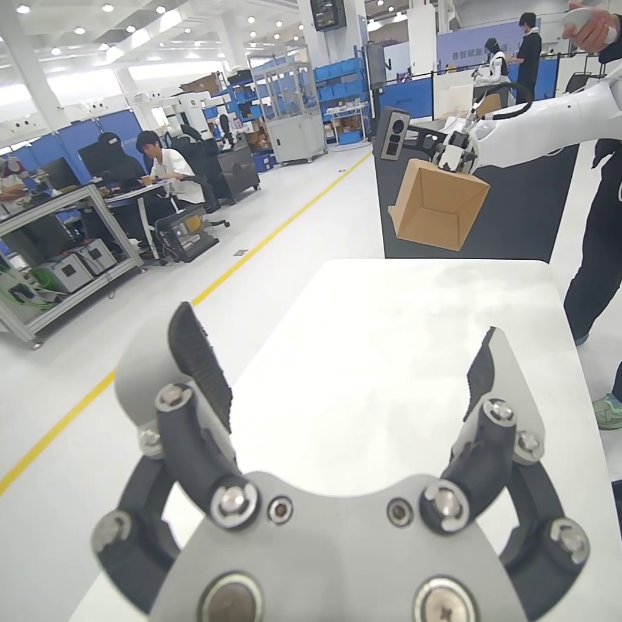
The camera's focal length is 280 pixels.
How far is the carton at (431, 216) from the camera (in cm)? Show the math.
Actual size ≈ 8.2 cm
Edges: (420, 243), (450, 173)
Apparent size = √((450 − 420)² + (243 − 173)²) = 76 px
Depth = focal length × actual size / apparent size = 280 × 8.2 / 76 = 30.2 cm
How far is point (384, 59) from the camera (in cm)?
545.5
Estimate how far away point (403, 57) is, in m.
5.754
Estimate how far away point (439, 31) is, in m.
5.349
